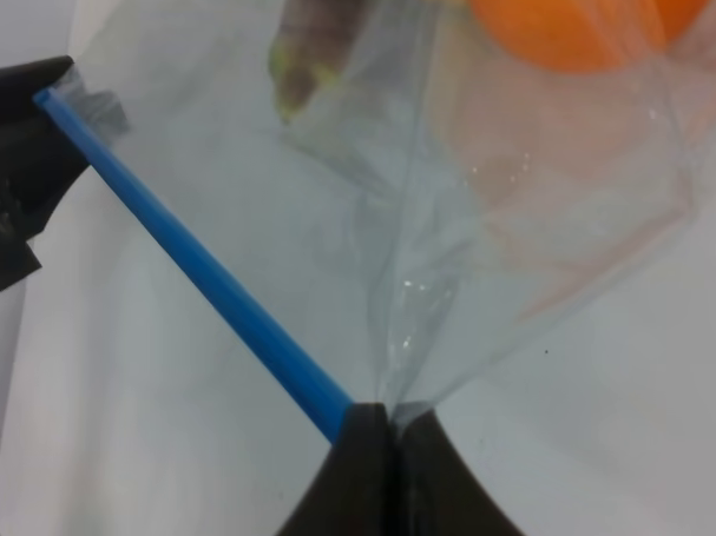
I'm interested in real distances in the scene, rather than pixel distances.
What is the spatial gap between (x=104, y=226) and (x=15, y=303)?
219 mm

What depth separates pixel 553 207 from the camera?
0.867 feet

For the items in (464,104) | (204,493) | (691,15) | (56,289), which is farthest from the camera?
(56,289)

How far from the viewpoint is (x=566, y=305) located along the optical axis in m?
0.251

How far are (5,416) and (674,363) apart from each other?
664 millimetres

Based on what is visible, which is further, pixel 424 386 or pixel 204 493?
pixel 204 493

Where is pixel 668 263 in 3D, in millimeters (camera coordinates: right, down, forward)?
(97, -1, 225)

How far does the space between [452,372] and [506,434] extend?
0.034 m

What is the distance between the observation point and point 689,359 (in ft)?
0.710

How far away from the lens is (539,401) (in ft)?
0.831

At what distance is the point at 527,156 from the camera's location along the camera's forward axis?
27.6 cm

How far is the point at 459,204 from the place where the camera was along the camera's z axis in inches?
11.64

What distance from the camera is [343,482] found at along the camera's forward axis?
0.091m

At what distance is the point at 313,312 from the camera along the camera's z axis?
0.348 metres

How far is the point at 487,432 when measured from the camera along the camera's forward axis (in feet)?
0.883

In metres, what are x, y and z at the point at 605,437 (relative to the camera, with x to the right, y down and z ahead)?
(0.080, 0.055, 0.234)

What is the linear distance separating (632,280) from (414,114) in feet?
0.432

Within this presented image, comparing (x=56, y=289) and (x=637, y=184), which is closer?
(x=637, y=184)

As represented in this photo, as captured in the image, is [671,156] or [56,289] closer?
[671,156]

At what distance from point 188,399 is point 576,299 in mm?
265

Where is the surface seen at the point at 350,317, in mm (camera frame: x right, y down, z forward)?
(-3, 23, 332)

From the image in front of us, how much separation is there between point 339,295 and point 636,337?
14.7 centimetres

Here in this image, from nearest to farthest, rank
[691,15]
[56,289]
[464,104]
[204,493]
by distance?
[691,15]
[464,104]
[204,493]
[56,289]
